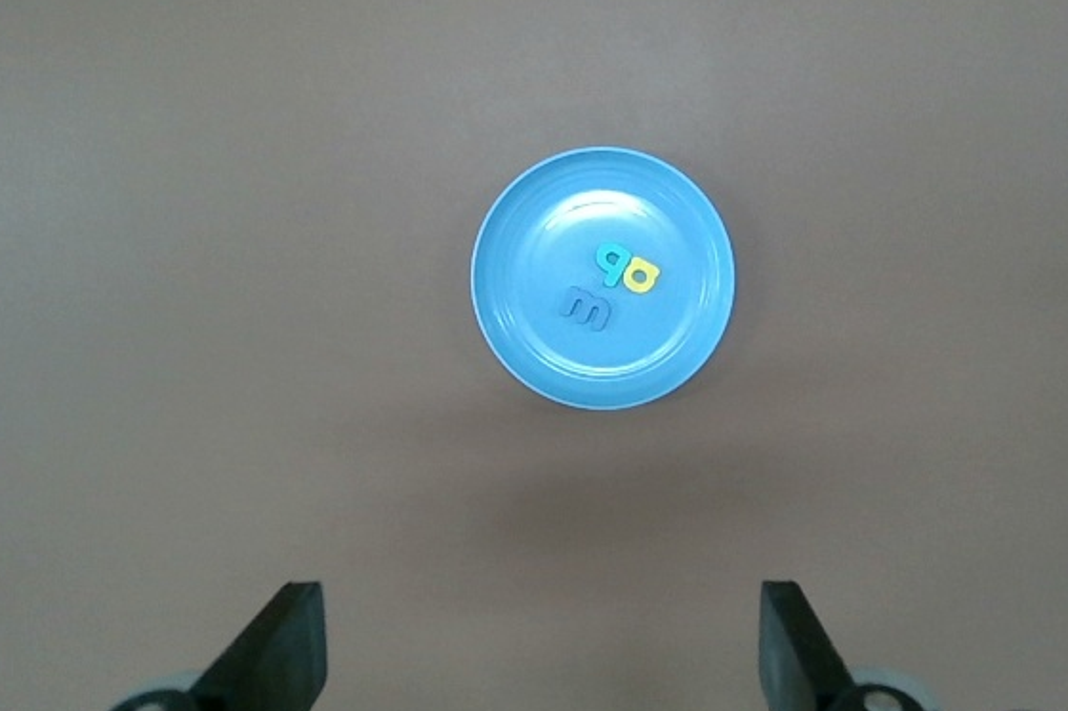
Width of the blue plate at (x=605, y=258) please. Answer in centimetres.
19.6 cm.
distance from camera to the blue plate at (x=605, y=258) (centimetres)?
56.7 cm.
